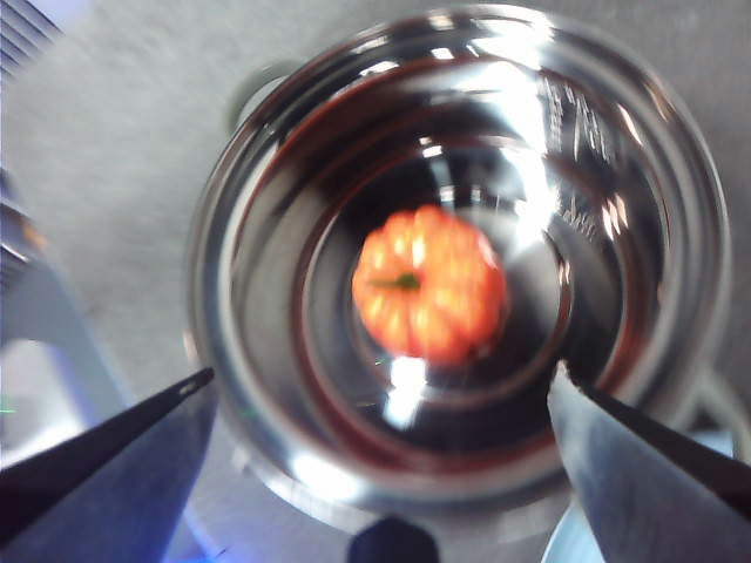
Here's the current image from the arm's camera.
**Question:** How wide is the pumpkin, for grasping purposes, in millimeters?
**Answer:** roughly 78 millimeters

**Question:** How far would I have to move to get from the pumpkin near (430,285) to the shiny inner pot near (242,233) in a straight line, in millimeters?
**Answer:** roughly 100 millimeters

